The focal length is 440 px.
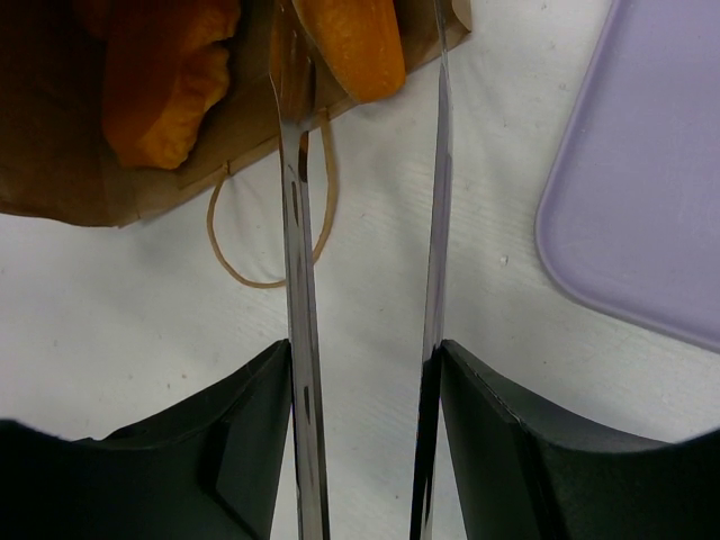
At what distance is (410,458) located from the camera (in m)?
0.227

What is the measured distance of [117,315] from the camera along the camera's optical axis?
1.034 feet

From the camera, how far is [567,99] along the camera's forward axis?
0.204 metres

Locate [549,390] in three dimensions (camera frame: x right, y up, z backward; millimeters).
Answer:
(83, -52, -202)

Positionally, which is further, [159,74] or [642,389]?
[159,74]

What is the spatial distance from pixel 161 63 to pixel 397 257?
17.4 centimetres

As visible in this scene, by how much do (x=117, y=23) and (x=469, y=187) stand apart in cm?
23.6

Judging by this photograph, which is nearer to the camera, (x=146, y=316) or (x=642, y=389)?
(x=642, y=389)

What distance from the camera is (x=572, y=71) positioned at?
0.667 feet

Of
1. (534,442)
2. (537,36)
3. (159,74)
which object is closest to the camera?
(534,442)

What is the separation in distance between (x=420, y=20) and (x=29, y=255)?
0.351m

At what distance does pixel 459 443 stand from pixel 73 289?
33.6 cm

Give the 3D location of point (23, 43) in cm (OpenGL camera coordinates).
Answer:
(-21.2, 14.3, -26.8)

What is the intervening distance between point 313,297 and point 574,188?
0.475 feet

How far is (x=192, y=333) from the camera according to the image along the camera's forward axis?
287mm

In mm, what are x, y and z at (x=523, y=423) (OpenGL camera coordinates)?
(26, -25, -75)

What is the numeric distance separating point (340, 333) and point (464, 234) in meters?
0.086

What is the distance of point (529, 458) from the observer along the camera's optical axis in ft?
0.226

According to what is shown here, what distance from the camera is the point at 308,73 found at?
25.0 centimetres

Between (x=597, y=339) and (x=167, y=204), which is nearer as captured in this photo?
(x=597, y=339)

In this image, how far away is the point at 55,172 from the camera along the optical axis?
0.276 meters

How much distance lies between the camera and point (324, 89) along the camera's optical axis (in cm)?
25.1

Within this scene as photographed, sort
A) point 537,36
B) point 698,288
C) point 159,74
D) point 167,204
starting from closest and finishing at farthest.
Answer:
1. point 698,288
2. point 537,36
3. point 159,74
4. point 167,204
